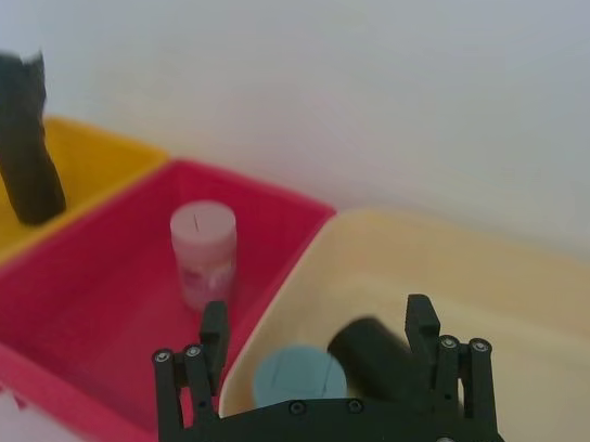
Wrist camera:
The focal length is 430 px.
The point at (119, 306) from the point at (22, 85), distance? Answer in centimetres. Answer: 19.4 cm.
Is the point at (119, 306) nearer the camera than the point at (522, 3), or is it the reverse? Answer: The point at (522, 3).
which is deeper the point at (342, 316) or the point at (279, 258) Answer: The point at (279, 258).
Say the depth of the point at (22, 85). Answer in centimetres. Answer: 33.9 cm.
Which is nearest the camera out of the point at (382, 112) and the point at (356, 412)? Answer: The point at (356, 412).
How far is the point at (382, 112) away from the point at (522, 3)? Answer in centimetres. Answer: 12.6 cm.
